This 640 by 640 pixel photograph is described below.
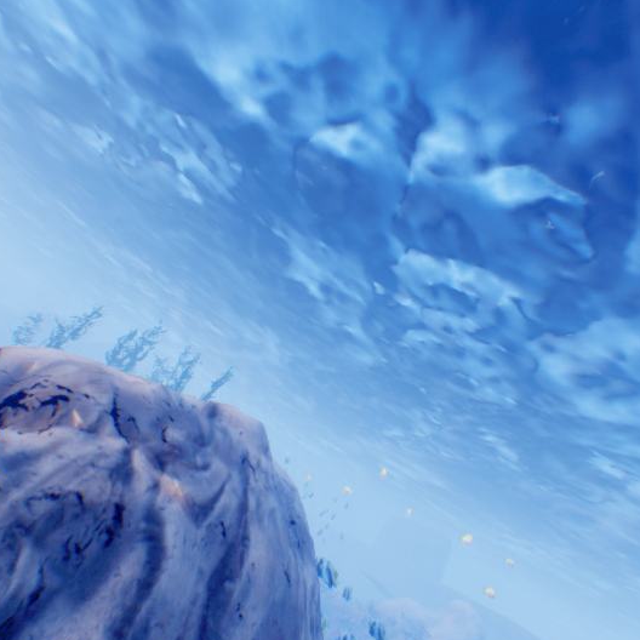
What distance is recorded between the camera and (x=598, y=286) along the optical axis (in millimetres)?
9352

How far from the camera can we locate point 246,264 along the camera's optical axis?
18367 mm

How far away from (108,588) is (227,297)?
21.0 m

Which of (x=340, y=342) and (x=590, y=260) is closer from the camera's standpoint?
(x=590, y=260)

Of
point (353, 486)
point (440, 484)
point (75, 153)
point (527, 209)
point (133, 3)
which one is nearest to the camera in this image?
point (527, 209)

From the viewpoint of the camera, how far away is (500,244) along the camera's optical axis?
9908 millimetres

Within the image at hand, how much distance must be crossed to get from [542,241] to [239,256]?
12.6 metres

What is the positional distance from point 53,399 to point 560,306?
36.9 ft

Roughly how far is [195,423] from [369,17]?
7.83 metres

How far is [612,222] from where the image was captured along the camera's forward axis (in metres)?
8.05

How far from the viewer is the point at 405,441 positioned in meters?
27.3

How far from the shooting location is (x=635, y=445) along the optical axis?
1338cm

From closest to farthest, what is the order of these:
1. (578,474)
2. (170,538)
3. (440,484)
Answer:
1. (170,538)
2. (578,474)
3. (440,484)

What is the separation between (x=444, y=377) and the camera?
16.8 m

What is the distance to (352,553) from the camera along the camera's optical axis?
138 ft

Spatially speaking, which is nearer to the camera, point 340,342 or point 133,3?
point 133,3

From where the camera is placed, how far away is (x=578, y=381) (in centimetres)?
1234

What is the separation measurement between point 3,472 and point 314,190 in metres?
10.7

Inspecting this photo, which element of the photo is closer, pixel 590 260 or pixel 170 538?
pixel 170 538

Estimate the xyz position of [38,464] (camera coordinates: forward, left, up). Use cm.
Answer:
(300, 224, -116)

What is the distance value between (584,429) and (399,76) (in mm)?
13658

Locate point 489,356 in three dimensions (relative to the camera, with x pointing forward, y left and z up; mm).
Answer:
(13892, -6062, -1373)

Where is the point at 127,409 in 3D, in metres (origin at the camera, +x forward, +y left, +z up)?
(4.16, 2.10, -0.98)
